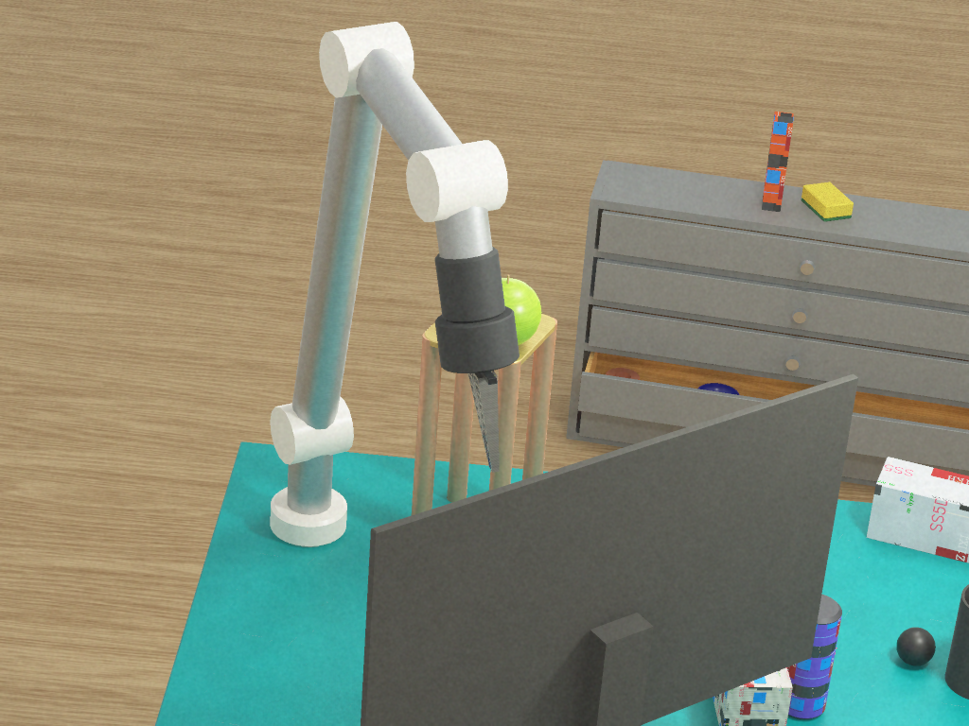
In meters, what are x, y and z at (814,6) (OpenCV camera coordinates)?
(0.917, -0.993, 6.761)

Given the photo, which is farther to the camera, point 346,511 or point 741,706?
point 346,511

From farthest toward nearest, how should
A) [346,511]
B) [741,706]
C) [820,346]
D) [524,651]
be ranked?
[820,346], [346,511], [741,706], [524,651]

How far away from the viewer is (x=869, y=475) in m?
4.626

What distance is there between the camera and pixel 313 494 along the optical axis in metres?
2.795

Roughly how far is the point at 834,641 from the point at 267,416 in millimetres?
2313

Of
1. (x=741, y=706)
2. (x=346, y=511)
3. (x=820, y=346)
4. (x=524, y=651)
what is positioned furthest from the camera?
(x=820, y=346)

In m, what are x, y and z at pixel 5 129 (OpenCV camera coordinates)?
(-1.130, -0.550, 5.736)

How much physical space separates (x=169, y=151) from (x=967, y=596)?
11.100 ft

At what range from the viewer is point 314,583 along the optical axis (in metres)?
2.752

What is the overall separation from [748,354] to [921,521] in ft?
5.533

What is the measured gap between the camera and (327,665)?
2624 mm

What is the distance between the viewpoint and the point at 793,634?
2.435 metres

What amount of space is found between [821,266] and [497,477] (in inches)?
71.54

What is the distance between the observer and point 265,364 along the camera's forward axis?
16.037 feet

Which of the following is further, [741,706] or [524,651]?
[741,706]

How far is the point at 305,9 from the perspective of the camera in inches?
255.54

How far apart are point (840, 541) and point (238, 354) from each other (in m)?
2.227

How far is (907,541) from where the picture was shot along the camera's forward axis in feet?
9.482

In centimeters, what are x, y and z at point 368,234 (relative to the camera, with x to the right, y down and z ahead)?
(-25.7, -28.5, 540.1)

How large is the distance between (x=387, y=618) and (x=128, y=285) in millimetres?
3145

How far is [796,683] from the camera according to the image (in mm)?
2575
